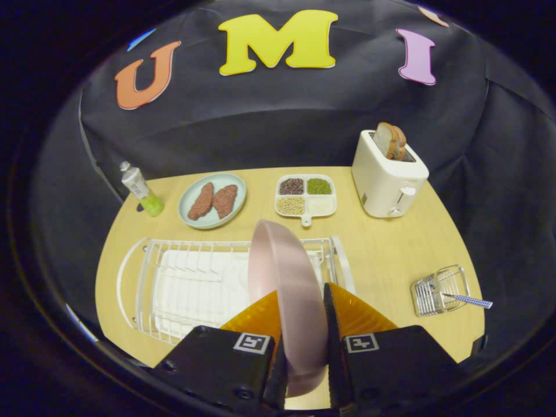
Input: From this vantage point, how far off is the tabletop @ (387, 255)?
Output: approx. 14.4in
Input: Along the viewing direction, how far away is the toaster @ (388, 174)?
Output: approx. 13.0in
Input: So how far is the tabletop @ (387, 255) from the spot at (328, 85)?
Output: approx. 23.4in
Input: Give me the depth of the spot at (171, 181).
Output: approx. 26.9in
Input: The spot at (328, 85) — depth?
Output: approx. 17.7in
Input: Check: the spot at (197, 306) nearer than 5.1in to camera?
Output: no
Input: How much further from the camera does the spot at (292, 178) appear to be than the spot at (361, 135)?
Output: approx. 5.4in
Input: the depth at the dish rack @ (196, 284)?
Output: approx. 14.0in
